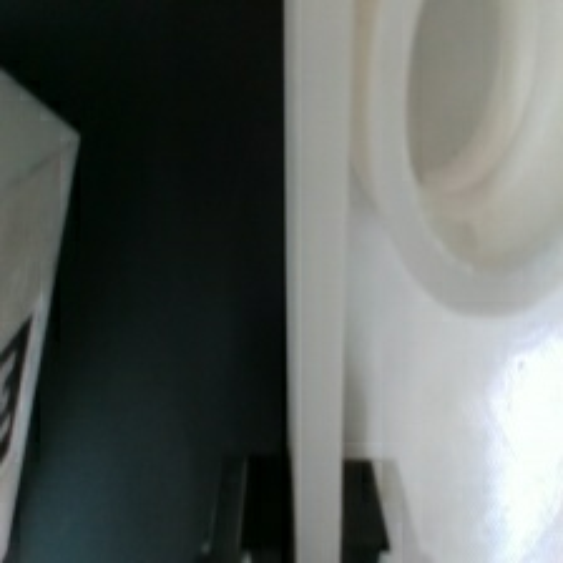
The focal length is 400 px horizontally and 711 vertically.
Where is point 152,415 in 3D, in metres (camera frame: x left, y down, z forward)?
(0.031, 0.018, 0.092)

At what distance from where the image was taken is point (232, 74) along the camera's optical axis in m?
0.077

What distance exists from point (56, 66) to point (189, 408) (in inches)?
1.88

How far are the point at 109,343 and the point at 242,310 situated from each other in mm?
30

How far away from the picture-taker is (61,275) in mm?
84

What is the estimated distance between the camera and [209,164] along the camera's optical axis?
8.0 cm

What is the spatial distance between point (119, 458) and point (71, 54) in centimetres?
5.1

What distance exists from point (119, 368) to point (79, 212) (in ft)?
0.069

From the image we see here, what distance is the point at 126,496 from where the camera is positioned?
0.096 metres

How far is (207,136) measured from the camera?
0.079 meters

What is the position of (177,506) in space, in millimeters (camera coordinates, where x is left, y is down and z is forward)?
(26, 31, 97)

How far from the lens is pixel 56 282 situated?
0.085 meters

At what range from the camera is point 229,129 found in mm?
79

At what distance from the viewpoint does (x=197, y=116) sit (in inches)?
3.09

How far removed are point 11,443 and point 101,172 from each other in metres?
0.039

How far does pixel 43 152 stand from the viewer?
2.73 inches

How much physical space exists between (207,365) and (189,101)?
0.033 m

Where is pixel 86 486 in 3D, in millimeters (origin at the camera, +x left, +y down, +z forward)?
(47, 28, 95)
